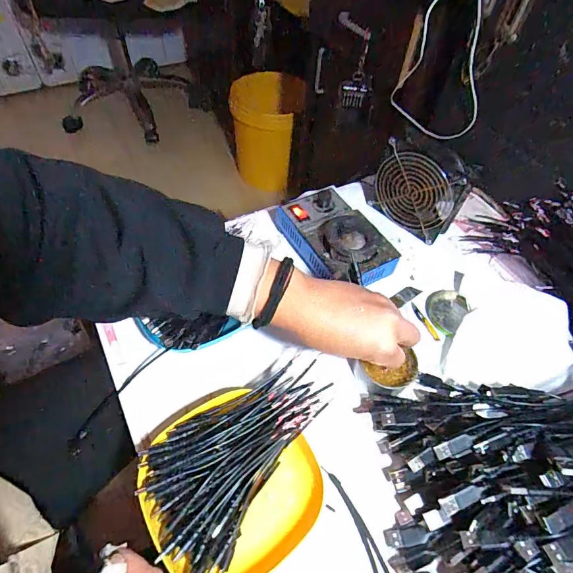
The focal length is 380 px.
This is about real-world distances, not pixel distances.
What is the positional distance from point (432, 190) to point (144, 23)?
4.380 feet

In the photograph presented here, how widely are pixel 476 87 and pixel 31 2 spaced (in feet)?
4.331

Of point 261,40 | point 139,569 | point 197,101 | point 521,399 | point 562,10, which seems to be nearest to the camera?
point 139,569

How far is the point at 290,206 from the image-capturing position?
510 millimetres

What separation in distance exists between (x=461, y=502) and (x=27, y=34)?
1.725m

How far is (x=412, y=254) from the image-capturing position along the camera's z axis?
53.7cm

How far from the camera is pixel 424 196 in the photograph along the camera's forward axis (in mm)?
511

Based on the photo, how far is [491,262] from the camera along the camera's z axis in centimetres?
51.9

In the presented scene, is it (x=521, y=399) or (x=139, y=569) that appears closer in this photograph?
(x=139, y=569)

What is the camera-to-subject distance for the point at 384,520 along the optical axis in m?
0.340

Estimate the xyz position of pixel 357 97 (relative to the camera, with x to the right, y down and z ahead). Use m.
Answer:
(0.142, -0.377, 0.758)

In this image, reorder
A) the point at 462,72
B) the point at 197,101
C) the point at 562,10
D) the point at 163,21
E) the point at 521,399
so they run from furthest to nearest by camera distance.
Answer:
1. the point at 197,101
2. the point at 163,21
3. the point at 462,72
4. the point at 562,10
5. the point at 521,399

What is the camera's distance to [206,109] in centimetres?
146.5

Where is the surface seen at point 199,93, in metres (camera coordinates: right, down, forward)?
(-0.324, -0.718, 1.413)

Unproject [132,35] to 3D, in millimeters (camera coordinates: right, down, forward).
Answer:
(-567, -924, 1402)

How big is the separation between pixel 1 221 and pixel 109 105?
1446 mm

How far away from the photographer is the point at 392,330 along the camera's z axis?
31.3 cm

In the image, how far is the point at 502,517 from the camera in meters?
0.297

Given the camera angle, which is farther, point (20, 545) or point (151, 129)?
point (151, 129)

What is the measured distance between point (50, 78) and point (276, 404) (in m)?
1.738

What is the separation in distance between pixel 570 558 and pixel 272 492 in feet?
0.748

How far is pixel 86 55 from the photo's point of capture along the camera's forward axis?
1.512 metres
